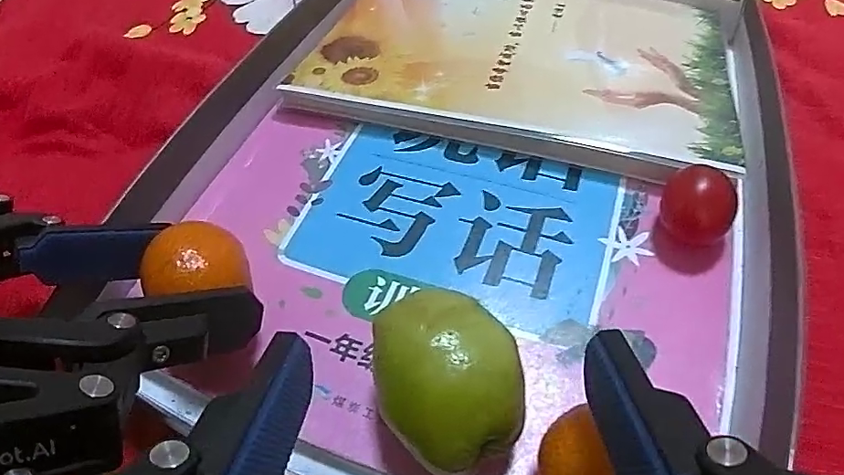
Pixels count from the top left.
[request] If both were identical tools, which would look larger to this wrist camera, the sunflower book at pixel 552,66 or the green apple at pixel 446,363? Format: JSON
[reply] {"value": "the green apple"}
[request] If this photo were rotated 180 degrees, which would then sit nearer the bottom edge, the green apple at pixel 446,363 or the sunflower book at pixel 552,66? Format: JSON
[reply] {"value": "the sunflower book"}
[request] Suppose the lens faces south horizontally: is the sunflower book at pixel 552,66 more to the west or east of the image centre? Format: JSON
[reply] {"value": "west"}
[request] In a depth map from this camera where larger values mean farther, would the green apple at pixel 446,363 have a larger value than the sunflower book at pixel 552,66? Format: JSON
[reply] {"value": "no"}
